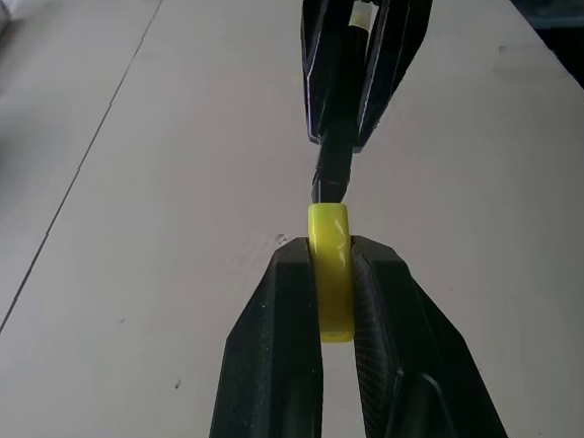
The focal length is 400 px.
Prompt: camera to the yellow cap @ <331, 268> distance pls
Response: 0.09 meters

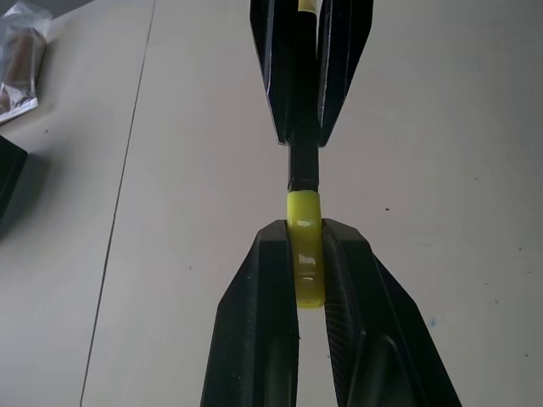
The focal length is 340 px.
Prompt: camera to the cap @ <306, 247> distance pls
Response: 0.09 meters

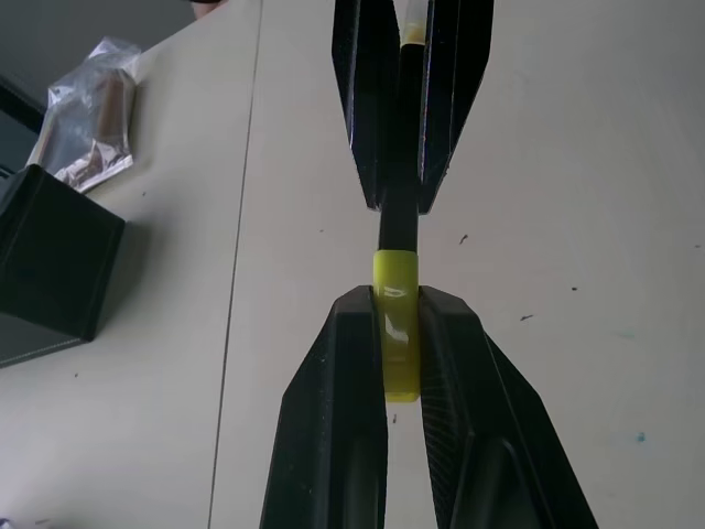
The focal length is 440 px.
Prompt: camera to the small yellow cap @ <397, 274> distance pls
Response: 0.09 meters

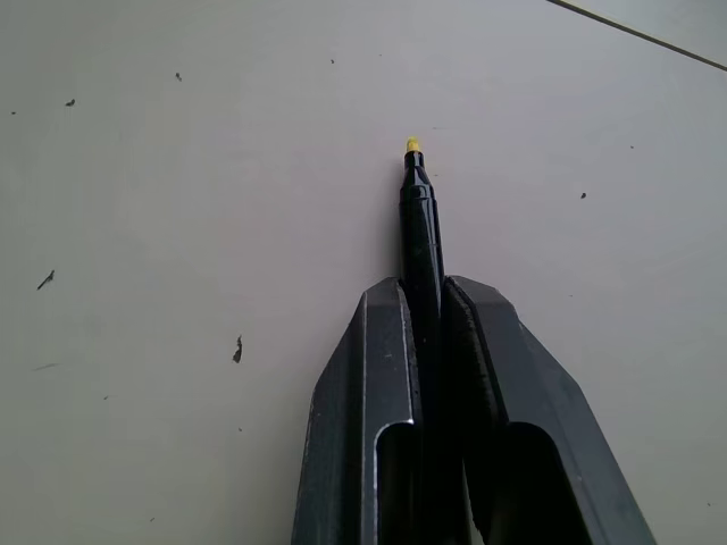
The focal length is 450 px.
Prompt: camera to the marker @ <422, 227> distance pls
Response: 0.10 meters

